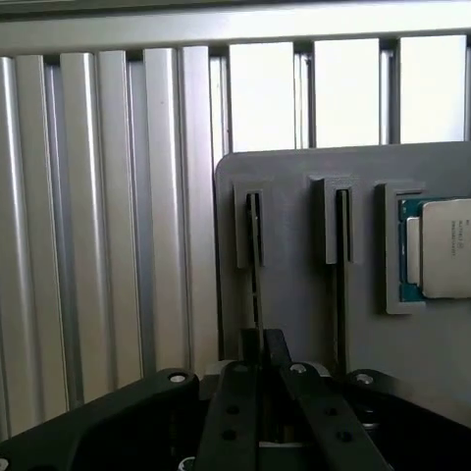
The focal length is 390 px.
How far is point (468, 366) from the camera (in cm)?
18.1
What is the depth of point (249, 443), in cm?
7.6
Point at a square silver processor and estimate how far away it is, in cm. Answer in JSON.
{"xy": [465, 233], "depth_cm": 16.2}
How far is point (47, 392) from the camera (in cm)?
19.8
